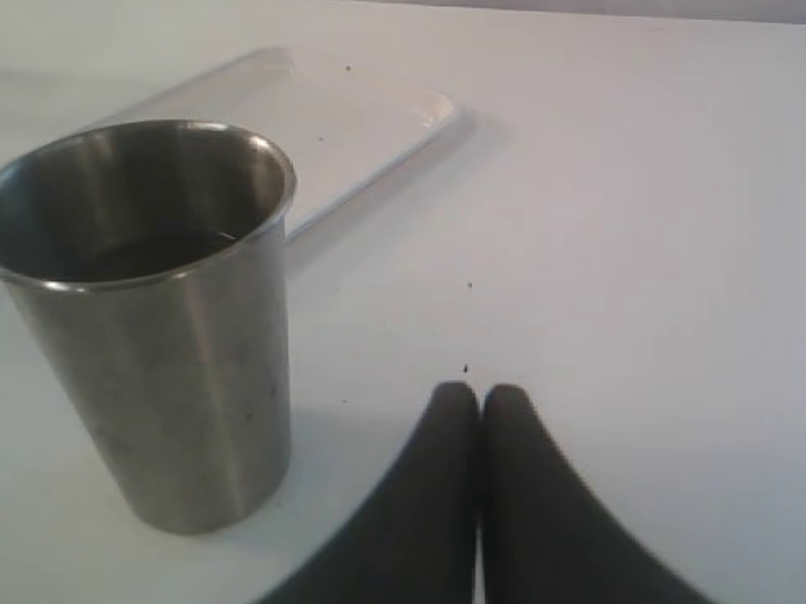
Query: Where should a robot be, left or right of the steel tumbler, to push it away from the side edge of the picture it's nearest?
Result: Left.
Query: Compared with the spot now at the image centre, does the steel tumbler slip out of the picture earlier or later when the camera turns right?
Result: Earlier.
